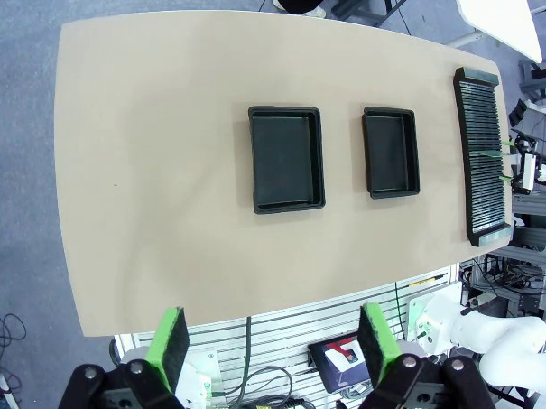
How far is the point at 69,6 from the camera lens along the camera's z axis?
1136mm

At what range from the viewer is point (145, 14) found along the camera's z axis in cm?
50.2

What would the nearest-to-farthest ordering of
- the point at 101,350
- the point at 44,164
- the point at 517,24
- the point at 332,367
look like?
the point at 332,367 → the point at 517,24 → the point at 44,164 → the point at 101,350

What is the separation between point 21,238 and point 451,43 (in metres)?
2.087

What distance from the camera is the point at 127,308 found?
0.533 meters

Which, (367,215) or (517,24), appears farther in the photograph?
(517,24)

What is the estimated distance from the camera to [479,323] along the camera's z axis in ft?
2.388

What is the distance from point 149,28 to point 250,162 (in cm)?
32.1

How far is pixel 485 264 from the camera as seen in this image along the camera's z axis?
1837 millimetres

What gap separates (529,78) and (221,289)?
10.827 ft

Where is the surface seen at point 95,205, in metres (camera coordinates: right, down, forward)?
(-0.309, 0.000, 0.506)

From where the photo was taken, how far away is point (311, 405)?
0.822m

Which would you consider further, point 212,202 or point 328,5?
point 328,5

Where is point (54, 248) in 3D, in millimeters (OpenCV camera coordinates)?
(-987, 193, 1224)

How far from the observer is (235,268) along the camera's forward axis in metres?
0.593

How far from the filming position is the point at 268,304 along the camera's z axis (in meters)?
0.618

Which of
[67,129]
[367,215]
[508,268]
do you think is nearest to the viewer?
[67,129]

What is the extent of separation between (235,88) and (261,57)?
0.273 feet

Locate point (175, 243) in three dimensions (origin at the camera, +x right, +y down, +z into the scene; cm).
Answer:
(-17.3, 6.8, 55.6)

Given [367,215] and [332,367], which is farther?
[332,367]

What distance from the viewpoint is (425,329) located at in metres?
0.883

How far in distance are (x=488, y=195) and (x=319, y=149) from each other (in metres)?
0.557

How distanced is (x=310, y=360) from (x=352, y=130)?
60.8cm
